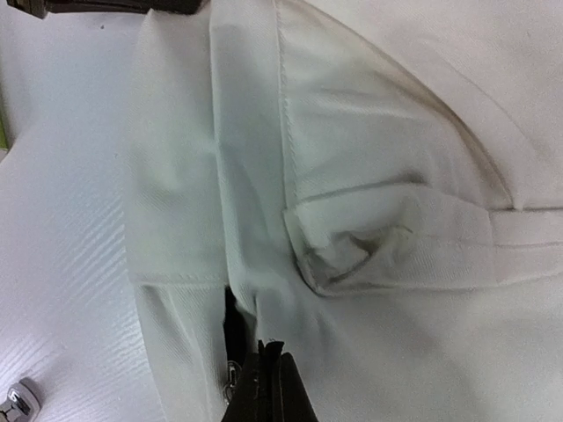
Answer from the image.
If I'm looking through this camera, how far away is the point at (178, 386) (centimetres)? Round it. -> About 15 centimetres.
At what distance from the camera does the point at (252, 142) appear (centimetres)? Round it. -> I'd estimate 15 centimetres.
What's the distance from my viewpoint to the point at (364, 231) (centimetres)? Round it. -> Close to 15 centimetres.
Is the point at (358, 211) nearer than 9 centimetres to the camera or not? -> no
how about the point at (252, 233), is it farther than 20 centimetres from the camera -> no
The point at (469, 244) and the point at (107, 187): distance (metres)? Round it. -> It's about 0.21 metres.
